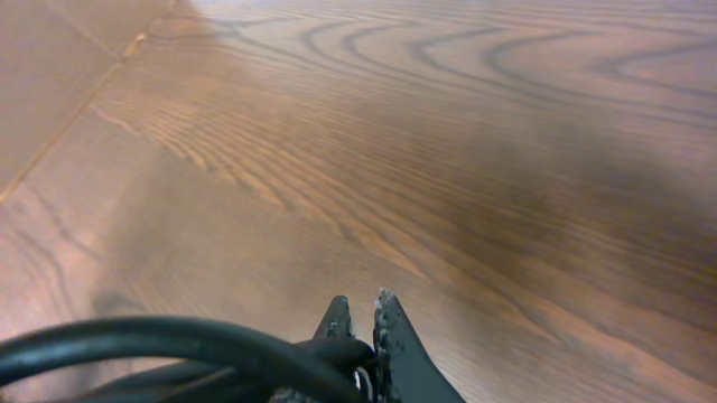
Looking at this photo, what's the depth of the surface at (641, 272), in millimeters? It's about 247 mm away.
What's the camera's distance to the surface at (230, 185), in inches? That's 18.4 in.
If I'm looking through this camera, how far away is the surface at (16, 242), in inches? The camera is 25.1 in from the surface at (16, 242).
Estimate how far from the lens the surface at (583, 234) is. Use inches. It's about 10.8 in away.
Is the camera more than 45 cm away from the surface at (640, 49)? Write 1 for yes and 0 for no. 0
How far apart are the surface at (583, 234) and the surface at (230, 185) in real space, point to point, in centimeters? 38.7 cm
